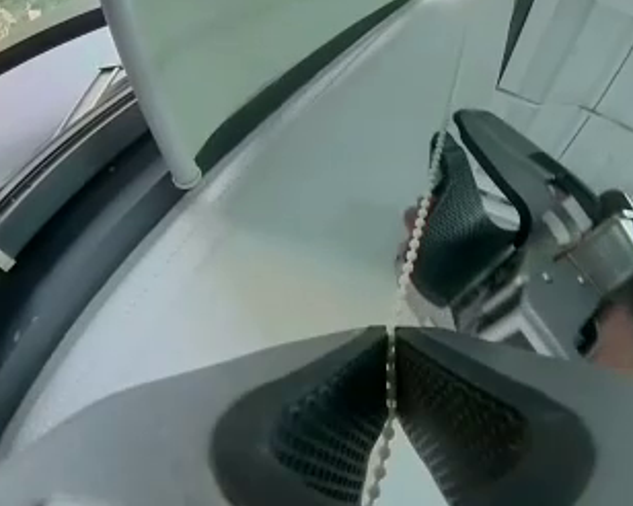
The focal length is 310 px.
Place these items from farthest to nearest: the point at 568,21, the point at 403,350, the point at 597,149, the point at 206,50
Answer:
the point at 597,149 → the point at 568,21 → the point at 206,50 → the point at 403,350

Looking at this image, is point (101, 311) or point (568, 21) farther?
point (568, 21)

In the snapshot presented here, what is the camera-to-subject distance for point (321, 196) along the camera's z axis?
0.880 ft

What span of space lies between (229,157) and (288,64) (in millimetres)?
121

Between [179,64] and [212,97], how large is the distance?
0.05 metres

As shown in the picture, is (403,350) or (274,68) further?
(274,68)

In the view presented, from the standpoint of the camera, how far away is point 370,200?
0.866 ft

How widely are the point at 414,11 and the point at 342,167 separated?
1.510 feet

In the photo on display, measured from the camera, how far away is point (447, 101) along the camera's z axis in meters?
0.33

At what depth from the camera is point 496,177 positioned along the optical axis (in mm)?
148

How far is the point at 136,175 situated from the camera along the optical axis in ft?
0.77

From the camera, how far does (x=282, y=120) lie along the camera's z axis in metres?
0.31

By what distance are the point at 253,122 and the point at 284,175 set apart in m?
0.08

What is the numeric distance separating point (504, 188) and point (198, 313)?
21.7 cm

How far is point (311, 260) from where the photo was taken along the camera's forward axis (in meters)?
0.24

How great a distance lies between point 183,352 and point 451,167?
0.21 m

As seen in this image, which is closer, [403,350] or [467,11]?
[403,350]

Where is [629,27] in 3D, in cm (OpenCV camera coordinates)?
(137.8, -94.9, 70.2)

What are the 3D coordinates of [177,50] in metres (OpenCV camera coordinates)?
(-0.103, -0.134, 0.184)

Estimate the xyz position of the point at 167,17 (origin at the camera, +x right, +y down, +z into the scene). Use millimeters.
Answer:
(-105, -145, 162)

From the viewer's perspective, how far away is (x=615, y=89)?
0.96 metres

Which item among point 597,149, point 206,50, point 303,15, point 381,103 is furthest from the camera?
point 597,149

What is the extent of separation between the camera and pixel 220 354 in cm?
21.4
